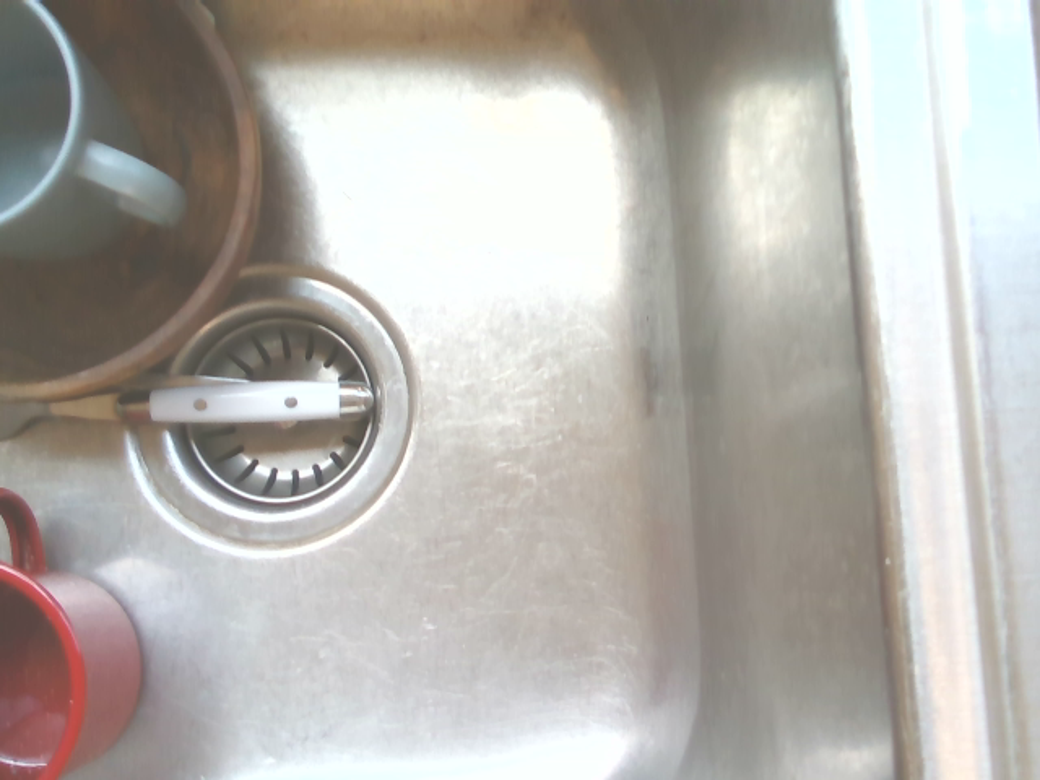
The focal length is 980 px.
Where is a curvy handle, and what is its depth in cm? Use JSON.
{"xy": [147, 194], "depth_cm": 35.7}
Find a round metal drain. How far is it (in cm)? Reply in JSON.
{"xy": [268, 463], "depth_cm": 44.3}
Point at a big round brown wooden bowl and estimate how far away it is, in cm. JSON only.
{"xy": [85, 324], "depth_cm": 41.6}
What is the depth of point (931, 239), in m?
0.216
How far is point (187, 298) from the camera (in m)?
0.414
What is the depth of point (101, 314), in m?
0.416
